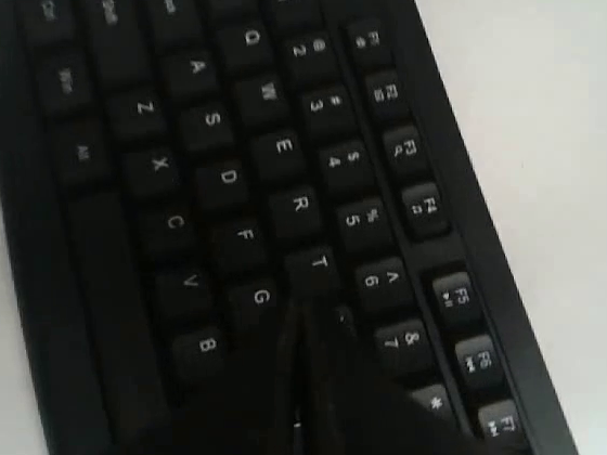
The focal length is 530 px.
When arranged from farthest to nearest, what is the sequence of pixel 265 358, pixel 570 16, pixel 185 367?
1. pixel 570 16
2. pixel 185 367
3. pixel 265 358

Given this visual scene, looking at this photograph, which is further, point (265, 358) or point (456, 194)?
point (456, 194)

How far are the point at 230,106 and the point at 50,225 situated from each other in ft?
0.212

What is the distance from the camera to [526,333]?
157 millimetres

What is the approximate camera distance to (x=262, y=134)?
0.530 ft

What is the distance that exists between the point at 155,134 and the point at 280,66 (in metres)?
0.044

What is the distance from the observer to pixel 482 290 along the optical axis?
0.517 feet

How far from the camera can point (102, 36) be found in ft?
0.540

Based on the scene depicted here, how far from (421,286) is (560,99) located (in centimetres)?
9.1

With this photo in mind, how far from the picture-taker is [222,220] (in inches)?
6.20

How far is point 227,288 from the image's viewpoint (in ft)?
0.505

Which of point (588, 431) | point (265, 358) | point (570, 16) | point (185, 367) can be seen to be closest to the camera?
point (265, 358)

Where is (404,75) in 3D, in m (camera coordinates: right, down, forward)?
(0.032, -0.048, 0.168)

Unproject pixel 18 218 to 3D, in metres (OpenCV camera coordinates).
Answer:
(-0.086, -0.003, 0.160)

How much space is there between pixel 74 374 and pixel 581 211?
0.170 meters

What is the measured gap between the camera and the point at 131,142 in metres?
0.160

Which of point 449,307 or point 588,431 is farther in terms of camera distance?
point 588,431

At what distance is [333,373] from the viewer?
83mm

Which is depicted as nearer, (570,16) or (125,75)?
(125,75)

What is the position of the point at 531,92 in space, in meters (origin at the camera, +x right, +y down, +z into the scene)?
(0.080, -0.048, 0.190)

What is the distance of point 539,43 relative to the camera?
0.193 m

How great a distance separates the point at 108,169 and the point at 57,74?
35 millimetres

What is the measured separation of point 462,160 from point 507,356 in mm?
59
